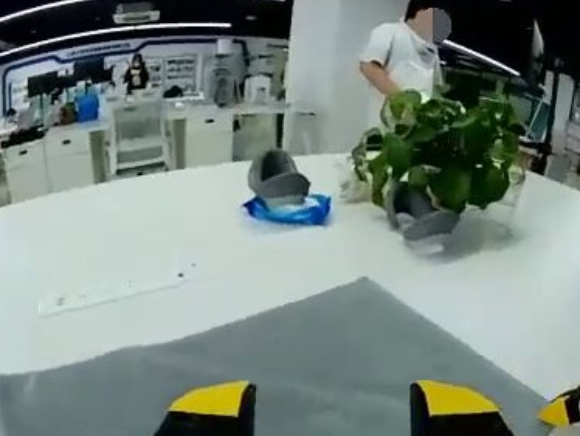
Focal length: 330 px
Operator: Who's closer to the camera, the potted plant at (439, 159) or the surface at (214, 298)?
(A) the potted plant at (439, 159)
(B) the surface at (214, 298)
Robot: (B)
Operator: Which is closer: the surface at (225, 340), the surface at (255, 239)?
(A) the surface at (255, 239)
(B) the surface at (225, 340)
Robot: (B)
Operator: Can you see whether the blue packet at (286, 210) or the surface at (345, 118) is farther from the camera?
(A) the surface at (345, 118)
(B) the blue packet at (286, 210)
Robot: (A)
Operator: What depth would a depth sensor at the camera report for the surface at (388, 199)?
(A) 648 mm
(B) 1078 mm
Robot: (A)
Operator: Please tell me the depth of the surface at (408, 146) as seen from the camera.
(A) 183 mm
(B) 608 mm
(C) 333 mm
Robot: (B)
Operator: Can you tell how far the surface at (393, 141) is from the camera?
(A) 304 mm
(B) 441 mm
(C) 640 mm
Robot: (C)
